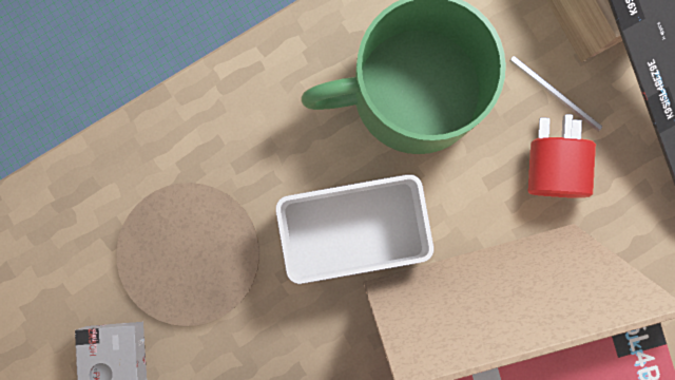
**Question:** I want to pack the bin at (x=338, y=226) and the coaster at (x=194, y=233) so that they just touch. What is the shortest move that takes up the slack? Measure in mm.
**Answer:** 19 mm.

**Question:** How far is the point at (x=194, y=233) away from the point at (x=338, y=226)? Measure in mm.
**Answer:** 99 mm.

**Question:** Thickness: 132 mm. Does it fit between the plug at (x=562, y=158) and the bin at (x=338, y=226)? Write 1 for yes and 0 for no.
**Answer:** 0

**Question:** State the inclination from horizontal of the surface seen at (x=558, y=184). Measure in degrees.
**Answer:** 7 degrees.

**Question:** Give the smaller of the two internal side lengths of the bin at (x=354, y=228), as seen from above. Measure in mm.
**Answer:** 51 mm.

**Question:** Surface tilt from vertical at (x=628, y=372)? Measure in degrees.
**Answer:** 90 degrees.

